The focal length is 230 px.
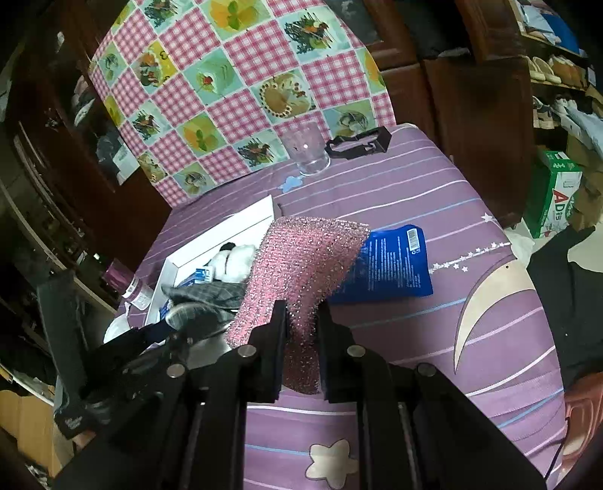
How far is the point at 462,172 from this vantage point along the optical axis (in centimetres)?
54.0

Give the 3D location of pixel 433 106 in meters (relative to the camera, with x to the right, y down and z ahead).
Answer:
(0.336, -0.355, 0.425)

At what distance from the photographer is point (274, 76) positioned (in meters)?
0.396

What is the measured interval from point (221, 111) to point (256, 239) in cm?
34.5

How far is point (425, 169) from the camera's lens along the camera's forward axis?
0.322 meters

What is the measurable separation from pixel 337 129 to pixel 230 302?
0.489m

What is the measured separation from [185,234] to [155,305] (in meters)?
0.271

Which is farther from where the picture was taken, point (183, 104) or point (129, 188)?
point (129, 188)

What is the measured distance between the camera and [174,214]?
74.8 centimetres

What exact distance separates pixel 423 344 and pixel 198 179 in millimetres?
715

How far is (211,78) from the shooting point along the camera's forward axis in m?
0.391

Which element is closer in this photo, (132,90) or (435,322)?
(435,322)

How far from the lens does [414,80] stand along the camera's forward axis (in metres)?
0.393

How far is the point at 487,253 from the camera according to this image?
190 millimetres

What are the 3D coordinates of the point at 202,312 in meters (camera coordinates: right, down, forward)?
(-0.085, 0.057, 0.188)

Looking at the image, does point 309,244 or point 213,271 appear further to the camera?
point 213,271

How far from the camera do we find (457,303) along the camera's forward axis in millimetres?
179

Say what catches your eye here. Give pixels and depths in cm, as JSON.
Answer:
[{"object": "pink glittery sponge cloth", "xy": [302, 264], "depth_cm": 12.8}]
